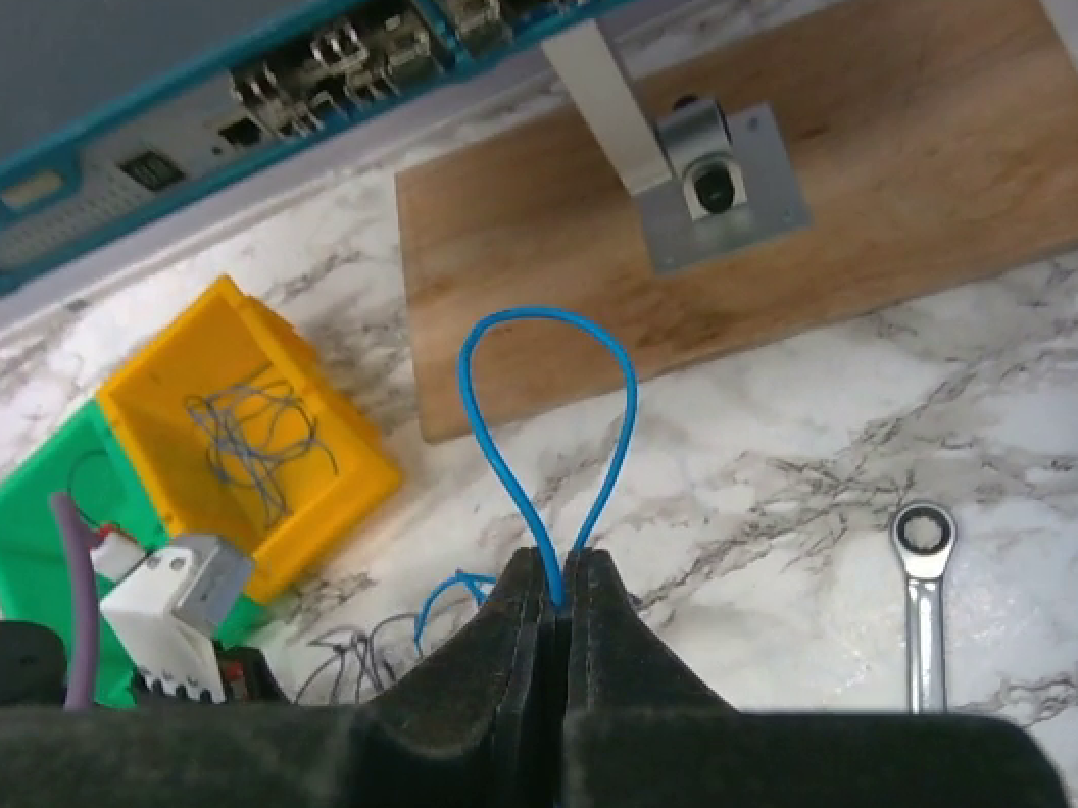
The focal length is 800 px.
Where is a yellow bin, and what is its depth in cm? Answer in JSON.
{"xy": [229, 341], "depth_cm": 54.8}
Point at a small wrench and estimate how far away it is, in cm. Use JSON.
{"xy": [923, 529], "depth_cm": 42.0}
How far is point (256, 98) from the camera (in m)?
0.238
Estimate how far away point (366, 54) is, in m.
0.228
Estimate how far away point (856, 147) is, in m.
0.489
